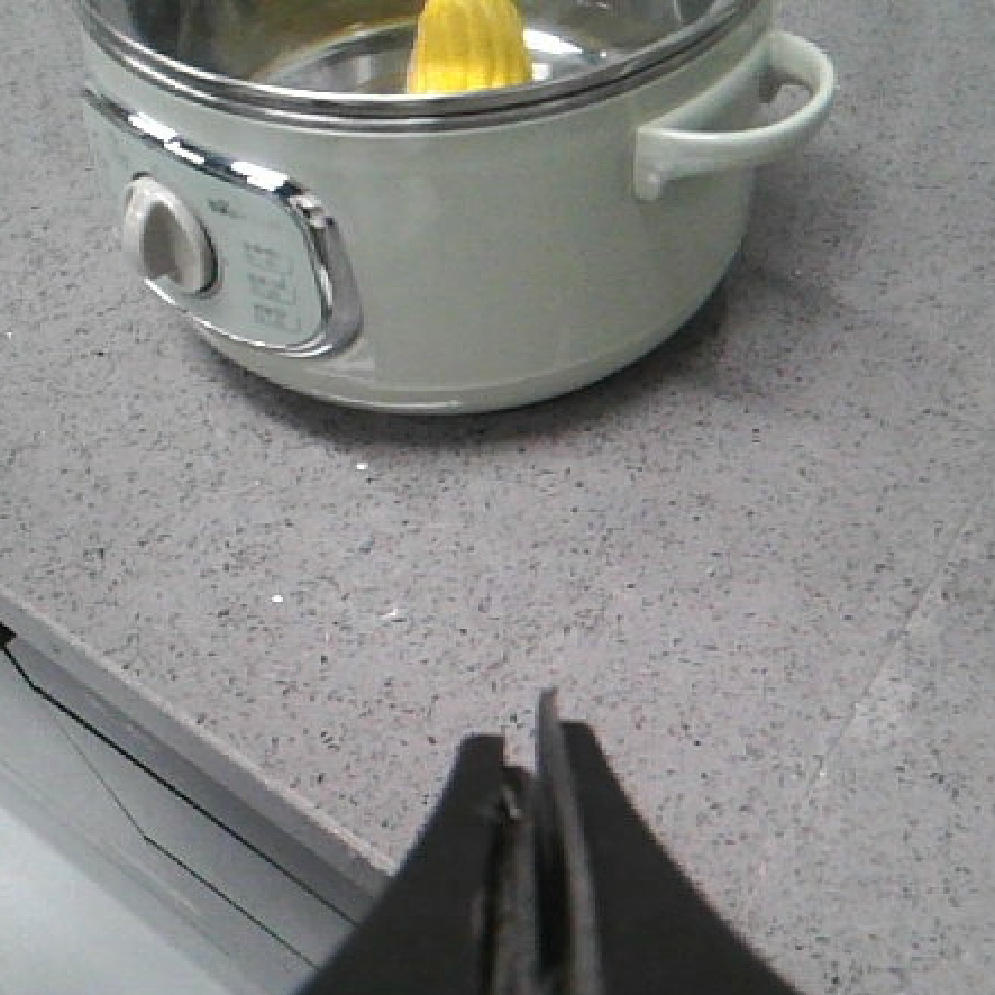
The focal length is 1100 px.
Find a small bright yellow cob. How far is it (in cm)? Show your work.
Position in the image: (463, 46)
Edges: (414, 48), (528, 48)
Apparent span = 528 − 414 = 114 px
Actual span ≈ 4.4 cm
Distance = focal length × actual span ÷ apparent span = 1100 × 4.4 ÷ 114 = 42.5 cm
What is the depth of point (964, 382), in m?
0.428
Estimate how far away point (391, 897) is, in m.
0.082
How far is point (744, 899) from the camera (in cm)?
30.9
